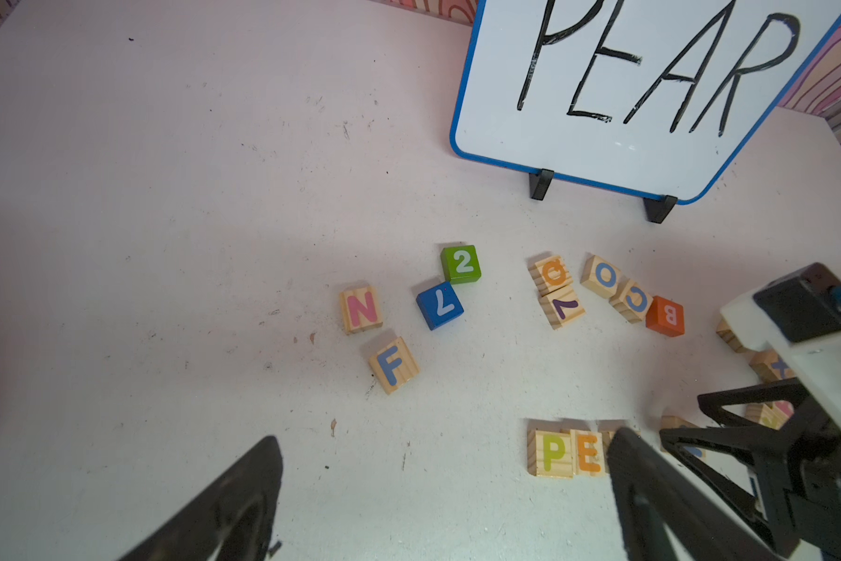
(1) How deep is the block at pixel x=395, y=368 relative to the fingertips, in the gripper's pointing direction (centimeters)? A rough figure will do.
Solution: 12cm more.
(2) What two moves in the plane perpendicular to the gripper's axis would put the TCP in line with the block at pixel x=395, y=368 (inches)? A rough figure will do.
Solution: The gripper should go 1in to the left and 3in down.
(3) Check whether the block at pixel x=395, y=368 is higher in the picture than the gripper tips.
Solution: Yes.
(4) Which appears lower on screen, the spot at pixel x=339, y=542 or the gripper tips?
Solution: The spot at pixel x=339, y=542 is lower in the 2D image.
